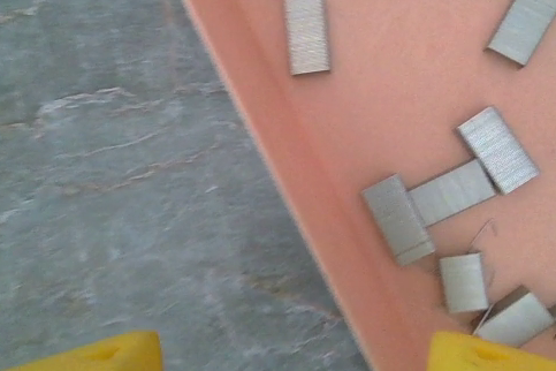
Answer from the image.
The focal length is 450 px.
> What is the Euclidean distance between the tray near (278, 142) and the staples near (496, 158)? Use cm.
6.7 cm
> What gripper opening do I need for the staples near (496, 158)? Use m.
0.012 m
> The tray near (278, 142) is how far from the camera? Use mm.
118 mm
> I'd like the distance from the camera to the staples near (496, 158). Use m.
0.135 m
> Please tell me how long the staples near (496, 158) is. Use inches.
1.0 in
